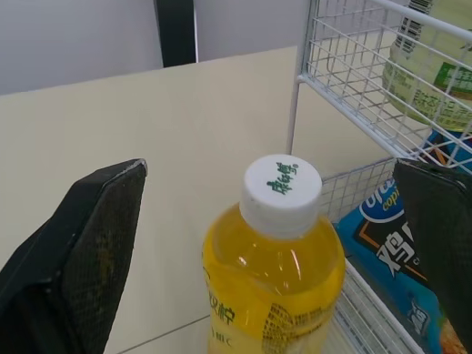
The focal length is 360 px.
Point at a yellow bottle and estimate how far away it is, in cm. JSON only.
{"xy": [273, 281], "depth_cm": 13.7}
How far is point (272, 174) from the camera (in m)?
0.135
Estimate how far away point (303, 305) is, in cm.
13.6
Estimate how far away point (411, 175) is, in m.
0.093
